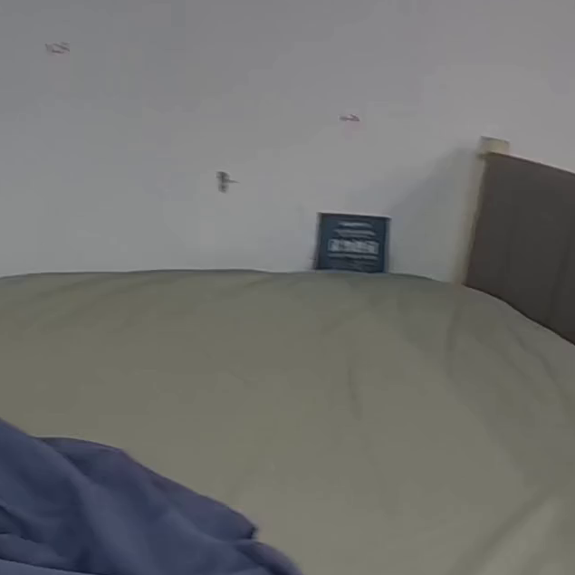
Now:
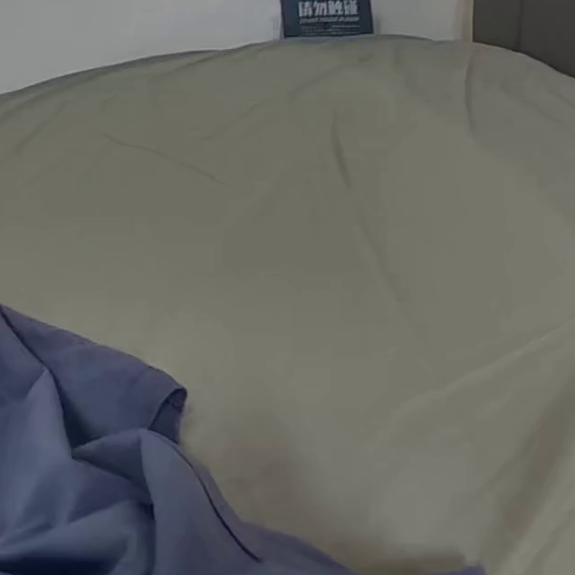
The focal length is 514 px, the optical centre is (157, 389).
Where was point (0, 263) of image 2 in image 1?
[122, 426]
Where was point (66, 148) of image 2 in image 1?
[157, 344]
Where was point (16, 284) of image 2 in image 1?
[137, 444]
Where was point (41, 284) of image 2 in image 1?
[155, 447]
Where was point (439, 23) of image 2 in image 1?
[440, 266]
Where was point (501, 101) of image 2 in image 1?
[473, 348]
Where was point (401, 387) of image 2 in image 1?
[378, 539]
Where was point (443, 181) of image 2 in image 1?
[419, 413]
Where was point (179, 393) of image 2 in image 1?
[254, 528]
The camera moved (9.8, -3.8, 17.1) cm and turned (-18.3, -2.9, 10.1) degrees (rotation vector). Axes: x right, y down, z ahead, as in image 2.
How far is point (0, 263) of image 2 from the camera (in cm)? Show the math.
Match in image 1: (122, 426)
Lens distortion: too large to triangulate
Depth by eye ≈ 36.3 cm
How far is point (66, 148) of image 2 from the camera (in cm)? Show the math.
Match in image 1: (157, 344)
Lens distortion: too large to triangulate
Depth by eye ≈ 49.0 cm
